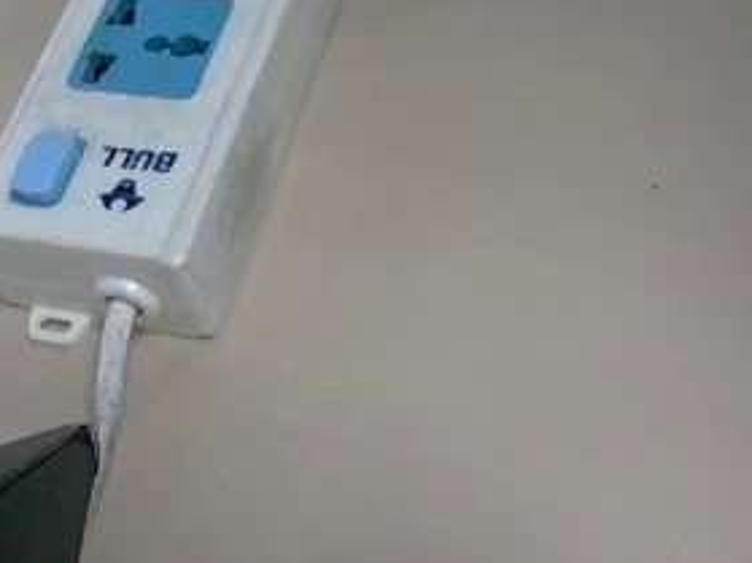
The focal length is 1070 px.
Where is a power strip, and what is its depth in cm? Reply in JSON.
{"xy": [122, 187], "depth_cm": 22.9}
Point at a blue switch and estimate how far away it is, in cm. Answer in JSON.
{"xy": [47, 168], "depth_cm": 23.1}
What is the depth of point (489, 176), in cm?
25.9
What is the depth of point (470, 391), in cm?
23.3
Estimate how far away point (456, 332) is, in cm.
24.0
